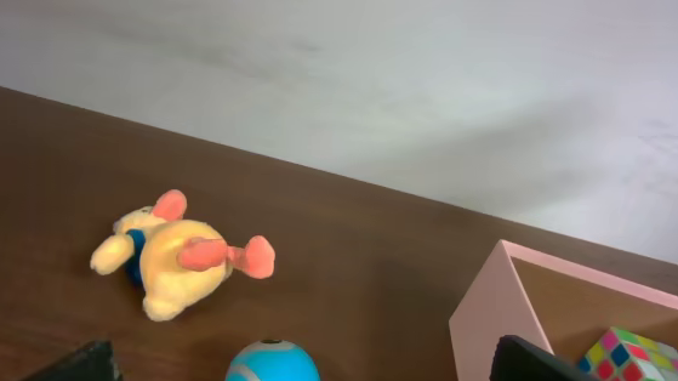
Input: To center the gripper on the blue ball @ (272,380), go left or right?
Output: Left
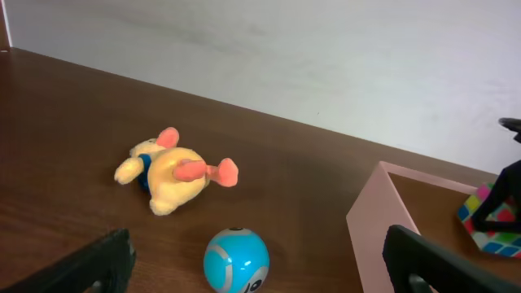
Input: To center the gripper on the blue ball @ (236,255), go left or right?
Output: Left
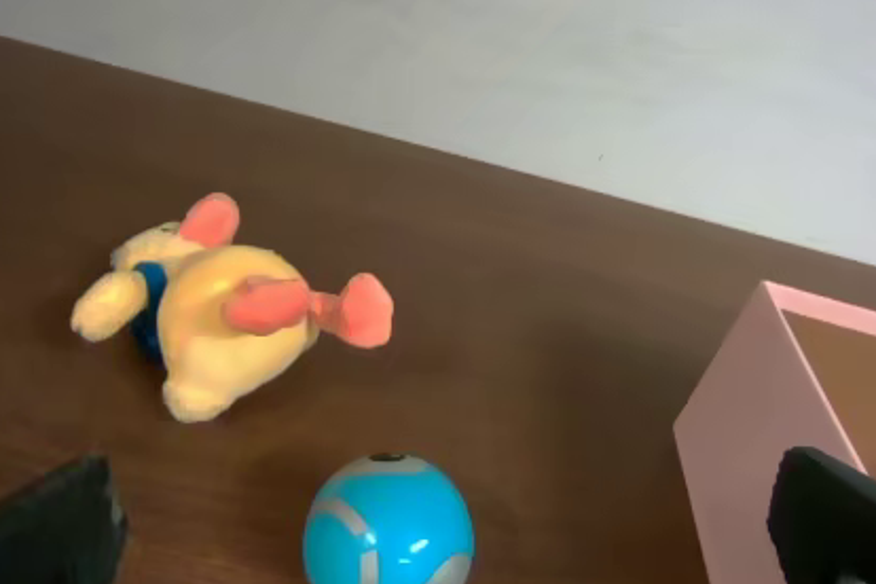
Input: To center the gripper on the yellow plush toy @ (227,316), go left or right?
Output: Left
